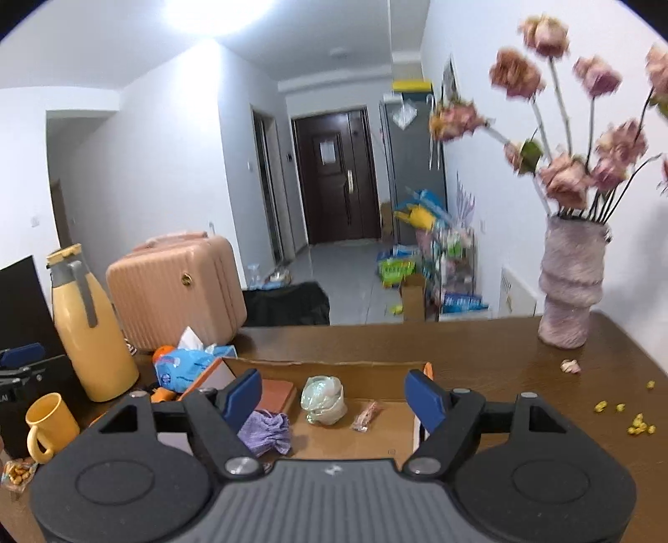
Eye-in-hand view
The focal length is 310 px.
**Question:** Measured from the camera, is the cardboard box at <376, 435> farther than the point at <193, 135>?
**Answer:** nope

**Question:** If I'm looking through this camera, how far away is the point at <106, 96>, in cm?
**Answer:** 209.1 centimetres

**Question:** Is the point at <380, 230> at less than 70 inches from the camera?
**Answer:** nope

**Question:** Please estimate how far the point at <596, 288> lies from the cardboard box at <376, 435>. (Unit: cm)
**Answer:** 44.1 centimetres

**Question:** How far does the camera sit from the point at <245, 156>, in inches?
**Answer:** 112.5 inches

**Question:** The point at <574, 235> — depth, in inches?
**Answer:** 15.0 inches

